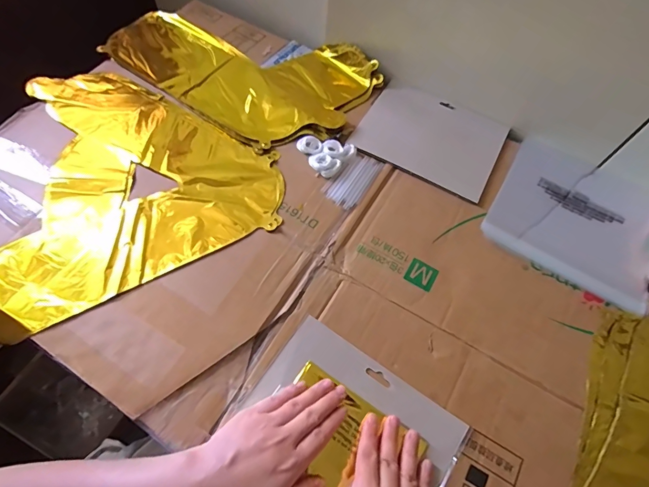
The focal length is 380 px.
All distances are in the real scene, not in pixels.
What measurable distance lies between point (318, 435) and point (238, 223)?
25.3 cm

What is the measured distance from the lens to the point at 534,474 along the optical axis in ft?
1.21

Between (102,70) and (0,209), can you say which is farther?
(102,70)

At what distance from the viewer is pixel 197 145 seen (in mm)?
525

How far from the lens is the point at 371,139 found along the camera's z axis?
0.56 metres

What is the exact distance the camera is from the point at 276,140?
540 millimetres

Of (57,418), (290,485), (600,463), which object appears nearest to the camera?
(290,485)

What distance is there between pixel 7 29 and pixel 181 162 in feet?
1.90

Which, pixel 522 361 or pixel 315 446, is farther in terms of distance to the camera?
pixel 522 361

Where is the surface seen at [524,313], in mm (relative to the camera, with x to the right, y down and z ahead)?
(227, 80, 445)

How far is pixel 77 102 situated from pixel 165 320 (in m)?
0.37

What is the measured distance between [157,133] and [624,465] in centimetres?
64.7

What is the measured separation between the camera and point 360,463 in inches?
13.56

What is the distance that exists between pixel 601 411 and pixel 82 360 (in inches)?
20.98

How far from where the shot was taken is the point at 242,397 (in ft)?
1.26

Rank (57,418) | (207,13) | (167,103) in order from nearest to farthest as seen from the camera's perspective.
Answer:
(167,103), (207,13), (57,418)

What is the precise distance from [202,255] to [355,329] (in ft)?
0.65

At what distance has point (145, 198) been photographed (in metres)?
0.47

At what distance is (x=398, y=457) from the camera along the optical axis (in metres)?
0.36

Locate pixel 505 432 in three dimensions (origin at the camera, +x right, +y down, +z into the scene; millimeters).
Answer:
(178, 186, 385)

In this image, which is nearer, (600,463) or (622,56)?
(600,463)

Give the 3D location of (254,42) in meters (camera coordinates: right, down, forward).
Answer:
(-0.121, -0.348, 0.662)

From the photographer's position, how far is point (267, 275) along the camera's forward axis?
0.44m
